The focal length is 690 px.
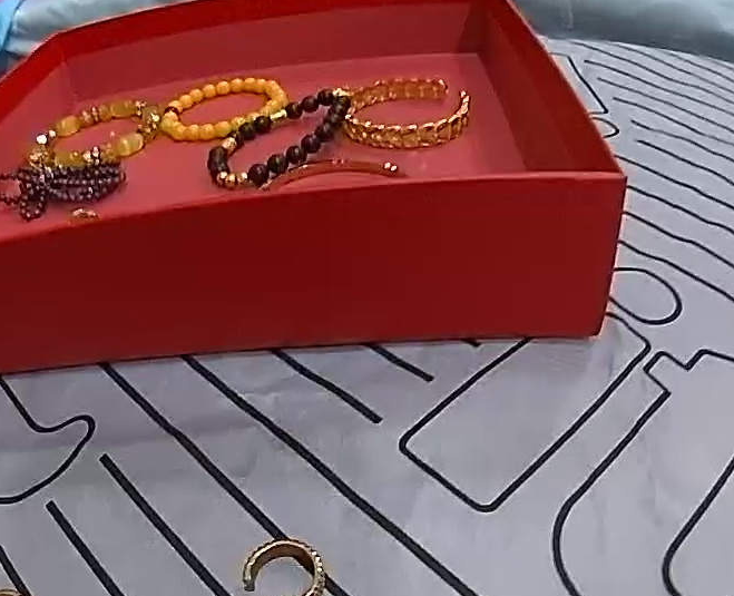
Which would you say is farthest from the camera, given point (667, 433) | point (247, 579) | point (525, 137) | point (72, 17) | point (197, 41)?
point (72, 17)

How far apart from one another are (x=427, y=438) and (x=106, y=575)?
8.2 cm

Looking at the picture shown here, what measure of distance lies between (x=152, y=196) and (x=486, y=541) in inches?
7.74

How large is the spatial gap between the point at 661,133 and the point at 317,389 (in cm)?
20.4

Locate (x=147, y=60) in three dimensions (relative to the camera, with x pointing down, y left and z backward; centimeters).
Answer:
(-14.1, 11.8, -36.4)

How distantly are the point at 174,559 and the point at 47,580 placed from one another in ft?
0.108

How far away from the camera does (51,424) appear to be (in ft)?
0.582

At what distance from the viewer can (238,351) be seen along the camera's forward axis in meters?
0.191

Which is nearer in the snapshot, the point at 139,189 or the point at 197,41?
the point at 139,189

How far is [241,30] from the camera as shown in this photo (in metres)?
0.356

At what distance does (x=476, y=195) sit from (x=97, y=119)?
263 mm

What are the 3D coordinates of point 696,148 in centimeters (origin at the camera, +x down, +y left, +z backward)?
(-7.2, -14.1, -27.1)

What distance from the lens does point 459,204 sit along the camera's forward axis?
156 millimetres

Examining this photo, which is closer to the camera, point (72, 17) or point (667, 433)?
point (667, 433)

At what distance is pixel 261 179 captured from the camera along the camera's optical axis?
262 millimetres

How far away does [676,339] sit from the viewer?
0.183 m

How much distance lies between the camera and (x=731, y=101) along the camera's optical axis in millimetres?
317

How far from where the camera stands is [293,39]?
359mm

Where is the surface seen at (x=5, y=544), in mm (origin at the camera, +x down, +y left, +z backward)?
(58, 91, -148)

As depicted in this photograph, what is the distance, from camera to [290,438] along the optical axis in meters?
0.165

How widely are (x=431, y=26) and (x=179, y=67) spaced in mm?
138

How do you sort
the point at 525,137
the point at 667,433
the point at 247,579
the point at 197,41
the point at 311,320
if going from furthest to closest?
the point at 197,41 > the point at 525,137 > the point at 311,320 > the point at 667,433 > the point at 247,579

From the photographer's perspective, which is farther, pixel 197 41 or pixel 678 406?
pixel 197 41
